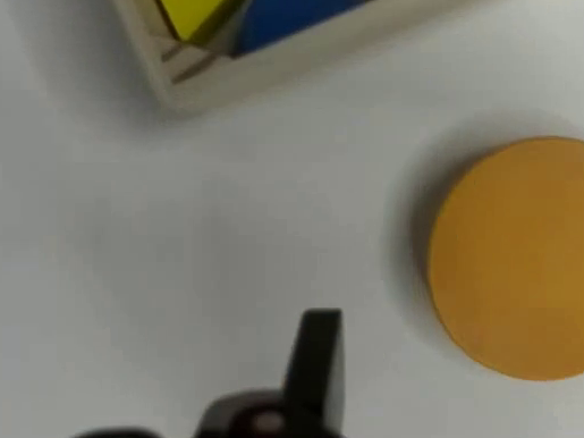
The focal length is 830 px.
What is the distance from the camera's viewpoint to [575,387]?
0.851 ft

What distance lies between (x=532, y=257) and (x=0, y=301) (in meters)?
0.157

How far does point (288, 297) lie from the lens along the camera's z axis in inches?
10.15

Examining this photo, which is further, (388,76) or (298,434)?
(388,76)

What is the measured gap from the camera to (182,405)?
26.3 centimetres

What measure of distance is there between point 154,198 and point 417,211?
7.9cm

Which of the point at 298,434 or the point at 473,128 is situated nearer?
the point at 298,434

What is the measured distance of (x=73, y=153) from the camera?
254mm

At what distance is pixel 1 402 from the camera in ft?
0.866

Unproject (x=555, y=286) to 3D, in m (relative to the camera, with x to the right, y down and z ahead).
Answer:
(0.077, 0.020, 0.235)

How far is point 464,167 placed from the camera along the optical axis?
251 mm

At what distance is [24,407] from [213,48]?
12.4cm

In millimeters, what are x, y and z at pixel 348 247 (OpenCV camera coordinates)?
(18, 9, 256)

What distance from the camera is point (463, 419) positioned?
0.261m

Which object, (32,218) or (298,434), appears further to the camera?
(32,218)

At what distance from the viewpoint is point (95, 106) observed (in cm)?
25.2

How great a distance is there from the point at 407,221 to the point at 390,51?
0.169 feet

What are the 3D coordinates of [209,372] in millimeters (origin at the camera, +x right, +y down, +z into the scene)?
(-25, 48, 261)

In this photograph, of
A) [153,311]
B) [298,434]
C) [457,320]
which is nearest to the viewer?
[298,434]

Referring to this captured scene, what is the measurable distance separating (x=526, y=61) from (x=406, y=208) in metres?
0.058

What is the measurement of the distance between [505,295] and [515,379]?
0.039 meters

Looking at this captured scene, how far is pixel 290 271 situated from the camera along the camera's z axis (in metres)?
0.257

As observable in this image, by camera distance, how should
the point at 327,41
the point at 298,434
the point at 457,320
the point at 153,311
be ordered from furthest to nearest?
1. the point at 153,311
2. the point at 457,320
3. the point at 327,41
4. the point at 298,434
